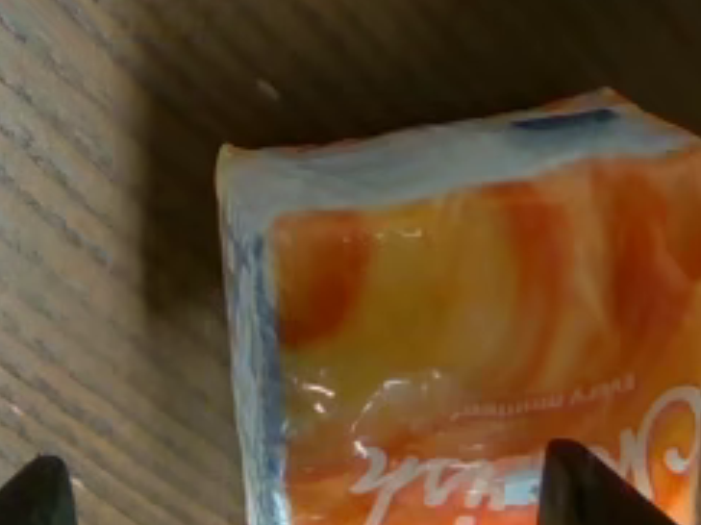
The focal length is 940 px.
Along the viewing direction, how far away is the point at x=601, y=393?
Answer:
10.2 centimetres
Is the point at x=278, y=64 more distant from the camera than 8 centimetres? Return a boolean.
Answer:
true
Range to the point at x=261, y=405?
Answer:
9.6 centimetres
